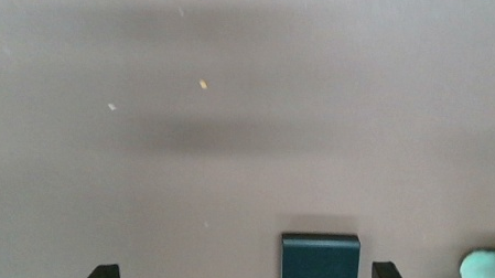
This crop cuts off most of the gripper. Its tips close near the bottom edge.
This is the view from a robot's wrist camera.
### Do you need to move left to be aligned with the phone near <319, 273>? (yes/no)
no

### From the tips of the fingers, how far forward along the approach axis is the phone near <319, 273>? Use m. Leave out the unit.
0.219

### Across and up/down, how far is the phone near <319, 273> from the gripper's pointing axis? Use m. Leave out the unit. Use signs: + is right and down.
[0.054, 0.113]

